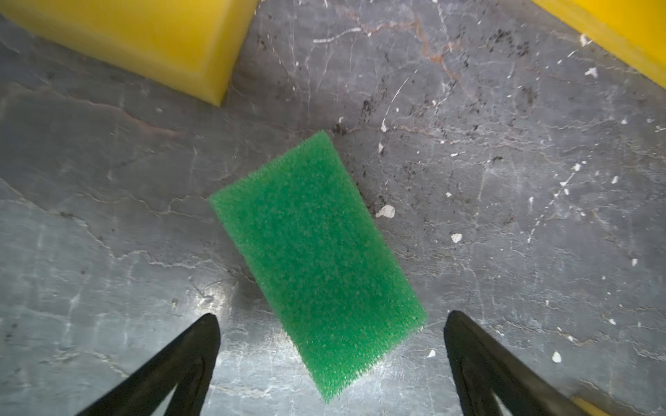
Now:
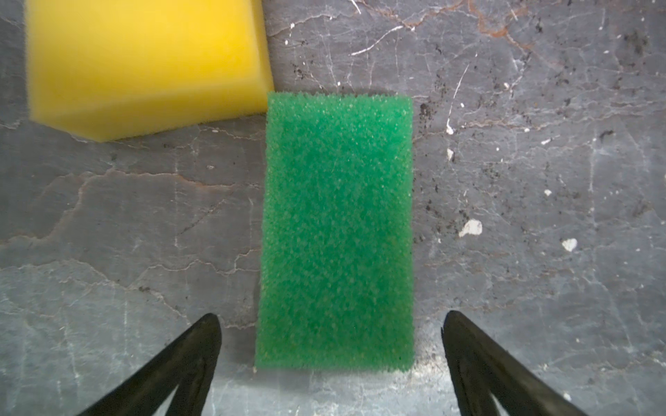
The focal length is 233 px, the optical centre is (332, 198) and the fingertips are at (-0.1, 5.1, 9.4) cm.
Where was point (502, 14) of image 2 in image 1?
[441, 44]
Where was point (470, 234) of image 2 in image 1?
[384, 216]
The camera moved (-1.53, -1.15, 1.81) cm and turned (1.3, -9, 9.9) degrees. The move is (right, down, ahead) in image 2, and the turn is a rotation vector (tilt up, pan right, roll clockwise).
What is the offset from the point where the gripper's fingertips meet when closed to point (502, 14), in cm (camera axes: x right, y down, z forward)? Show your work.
Same point in image 1: (441, 44)
Lens distortion: small
With the camera's turn undone = (441, 44) rotated by (-1.3, 9, -9.9) degrees = (456, 19)
Shift in x = 456 - 502 = -46 px
Pixels from centre = 456 - 332 = 124 px
Depth = (focal length · move right - pixels from centre · move ahead) / shift = (233 · (-1.53) - 124 · 1.81) / (-46) = (-356.49 - 224.44) / (-46) = -580.93 / (-46) = 12.6 cm
Right of the camera ≈ 9.2 cm
Down from the camera ≈ -9.3 cm
Offset = (right, down, depth) - fingertips = (9.2, -9.3, 12.6) - (-0.1, 5.1, 9.4) = (9.3, -14.4, 3.2) cm
Between the fingers? no
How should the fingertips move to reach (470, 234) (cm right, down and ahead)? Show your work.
Same point in image 1: (384, 216)
Lens distortion: small
With the camera's turn undone = (384, 216) rotated by (-1.3, 9, -9.9) degrees = (427, 209)
Shift in x = 427 - 470 = -43 px
Pixels from centre = 427 - 332 = 95 px
Depth = (focal length · move right - pixels from centre · move ahead) / shift = (233 · (-1.53) - 95 · 1.81) / (-43) = (-356.49 - 171.95) / (-43) = -528.44 / (-43) = 12.3 cm
Right of the camera = (x - centre x) · depth / focal length = (470 - 332) · 12.3 / 233 = 7.3 cm
Down from the camera = (y - centre y) · depth / focal length = (234 - 198) · 12.3 / 233 = 1.9 cm
Offset = (right, down, depth) - fingertips = (7.3, 1.9, 12.3) - (-0.1, 5.1, 9.4) = (7.4, -3.2, 2.9) cm
Between the fingers? no
